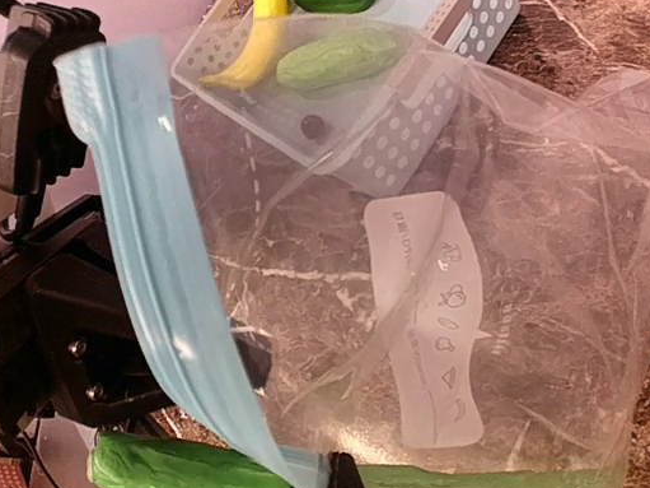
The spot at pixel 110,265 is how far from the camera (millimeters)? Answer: That's 135 mm.
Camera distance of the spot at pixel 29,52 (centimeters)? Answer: Around 8.6 cm.
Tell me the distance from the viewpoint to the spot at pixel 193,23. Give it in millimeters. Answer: Depth: 670 mm.
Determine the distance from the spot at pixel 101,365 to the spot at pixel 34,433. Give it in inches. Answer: Somewhere around 28.2 in.
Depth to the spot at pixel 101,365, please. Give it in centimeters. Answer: Depth: 13.3 cm.
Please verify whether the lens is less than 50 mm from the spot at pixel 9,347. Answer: No
